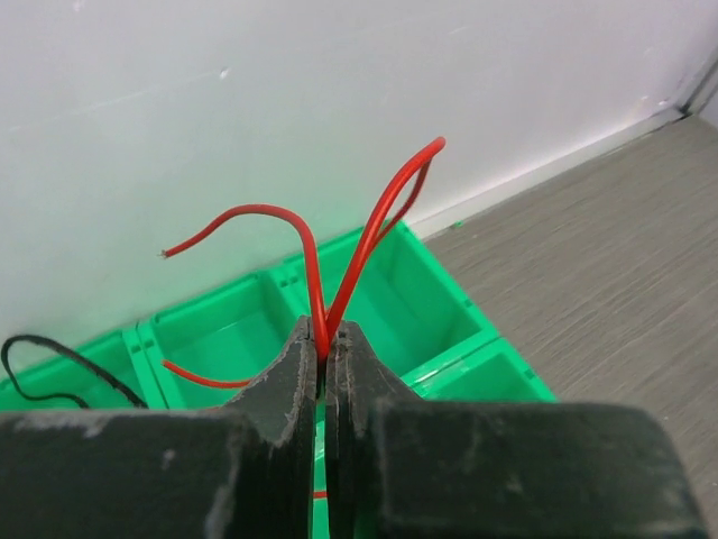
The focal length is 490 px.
The image puts pixel (164, 24) at a depth of 259 millimeters.
The image puts pixel (572, 210) at a depth of 581 millimeters.
The image puts pixel (393, 289) at a depth of 484 millimeters.
The image puts pixel (128, 495) at a depth of 30 millimeters.
The image puts pixel (244, 247) at a depth of 425 millimeters.
The image puts pixel (209, 221) at a depth of 379 millimeters.
The actual distance between pixel (413, 36) and pixel (572, 210) is close to 321 millimeters.
The camera sees pixel (413, 36) at a depth of 364 millimeters.
